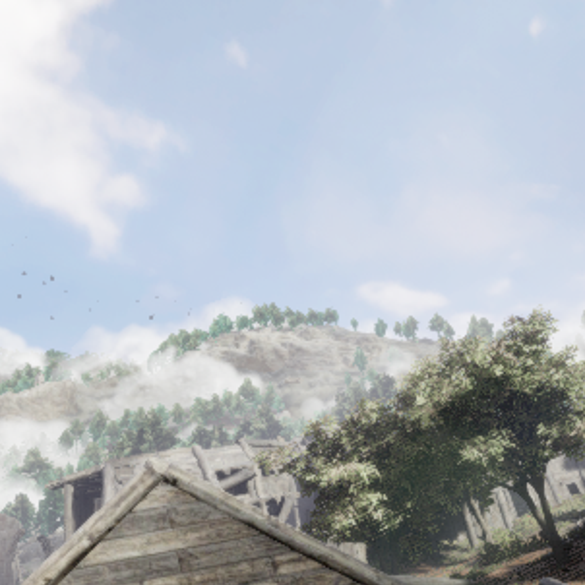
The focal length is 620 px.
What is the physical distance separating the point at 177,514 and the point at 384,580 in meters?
3.73

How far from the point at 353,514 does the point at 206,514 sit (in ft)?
37.0

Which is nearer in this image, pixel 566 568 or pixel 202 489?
pixel 202 489

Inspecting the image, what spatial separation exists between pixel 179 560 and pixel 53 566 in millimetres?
2009

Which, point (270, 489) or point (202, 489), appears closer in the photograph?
point (202, 489)

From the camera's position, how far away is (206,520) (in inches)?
412

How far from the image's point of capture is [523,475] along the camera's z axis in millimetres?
22173

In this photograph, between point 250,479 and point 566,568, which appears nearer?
point 566,568

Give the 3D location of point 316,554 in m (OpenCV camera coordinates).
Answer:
(0.36, 4.56, 10.60)

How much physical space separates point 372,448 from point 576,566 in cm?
746

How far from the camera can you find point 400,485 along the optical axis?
22.4 meters

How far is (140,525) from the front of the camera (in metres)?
10.2

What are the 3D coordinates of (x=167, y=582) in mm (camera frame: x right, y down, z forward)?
(-2095, 4829, 10017)

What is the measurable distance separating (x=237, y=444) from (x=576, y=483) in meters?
21.6

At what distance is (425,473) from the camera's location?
23.1m

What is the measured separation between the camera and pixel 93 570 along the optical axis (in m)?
9.84

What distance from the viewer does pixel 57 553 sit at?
9.77 meters

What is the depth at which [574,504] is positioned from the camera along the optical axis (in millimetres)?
33977

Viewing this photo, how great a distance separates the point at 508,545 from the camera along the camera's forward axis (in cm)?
2954

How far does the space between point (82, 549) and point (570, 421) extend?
16.1 m

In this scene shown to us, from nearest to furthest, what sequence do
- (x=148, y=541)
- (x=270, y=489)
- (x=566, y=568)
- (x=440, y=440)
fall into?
(x=148, y=541)
(x=566, y=568)
(x=440, y=440)
(x=270, y=489)

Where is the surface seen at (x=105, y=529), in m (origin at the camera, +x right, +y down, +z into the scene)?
(-3.13, 3.99, 10.00)

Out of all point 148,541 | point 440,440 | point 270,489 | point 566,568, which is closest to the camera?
point 148,541
